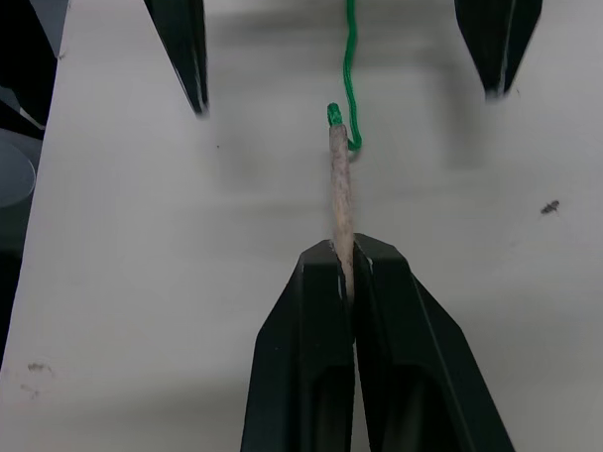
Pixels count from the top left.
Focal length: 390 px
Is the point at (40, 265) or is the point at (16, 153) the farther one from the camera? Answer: the point at (16, 153)
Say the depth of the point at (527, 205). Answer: about 4.6 in
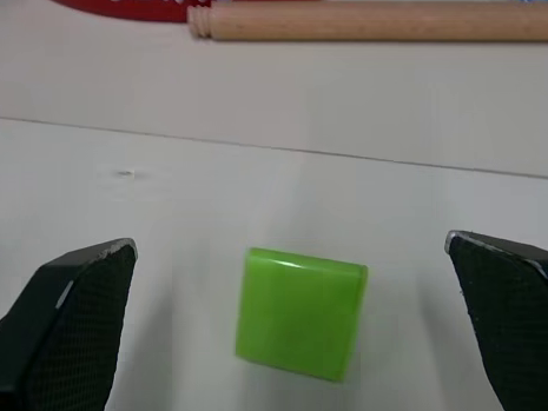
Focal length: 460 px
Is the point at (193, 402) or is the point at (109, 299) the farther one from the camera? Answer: the point at (193, 402)
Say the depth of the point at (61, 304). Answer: about 2.5 in
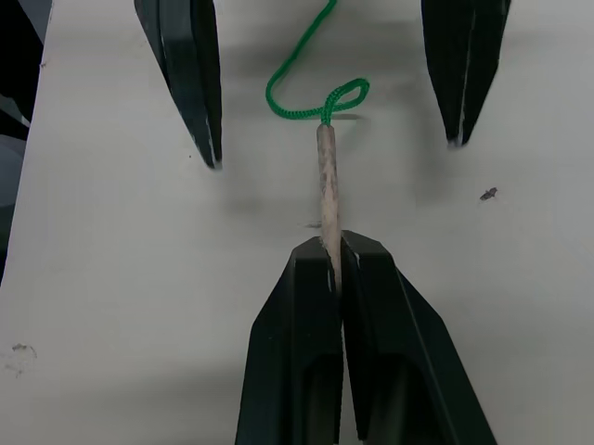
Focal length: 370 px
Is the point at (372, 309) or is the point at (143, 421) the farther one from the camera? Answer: the point at (143, 421)
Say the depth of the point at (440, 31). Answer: about 4.0 in
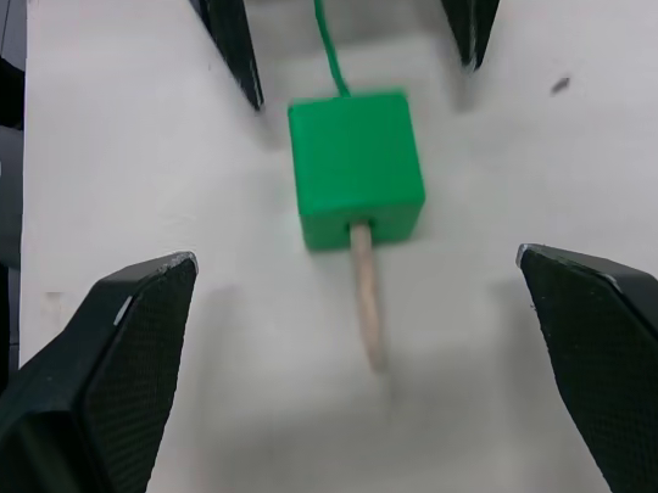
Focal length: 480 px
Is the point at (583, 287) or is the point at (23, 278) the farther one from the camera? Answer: the point at (23, 278)
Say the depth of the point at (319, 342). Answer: about 4.5 in
